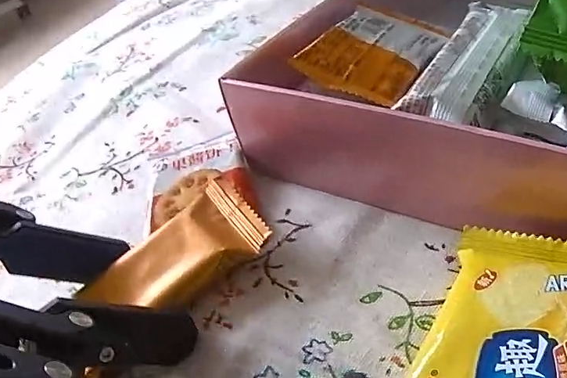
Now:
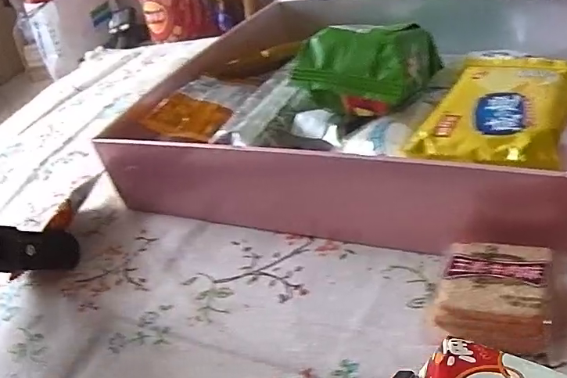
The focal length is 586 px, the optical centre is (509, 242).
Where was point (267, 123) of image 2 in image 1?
[475, 91]
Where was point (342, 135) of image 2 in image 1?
out of view
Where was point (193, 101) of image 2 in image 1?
[360, 43]
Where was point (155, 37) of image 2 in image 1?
out of view
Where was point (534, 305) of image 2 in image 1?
out of view
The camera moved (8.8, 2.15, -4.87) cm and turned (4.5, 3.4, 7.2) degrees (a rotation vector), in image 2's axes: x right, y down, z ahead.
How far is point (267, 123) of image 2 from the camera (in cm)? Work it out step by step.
Match in image 1: (475, 91)
Lens distortion: too large to triangulate
Depth ≈ 26.8 cm
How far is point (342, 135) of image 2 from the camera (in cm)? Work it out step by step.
Match in image 1: out of view, so can't triangulate
Depth ≈ 27.4 cm
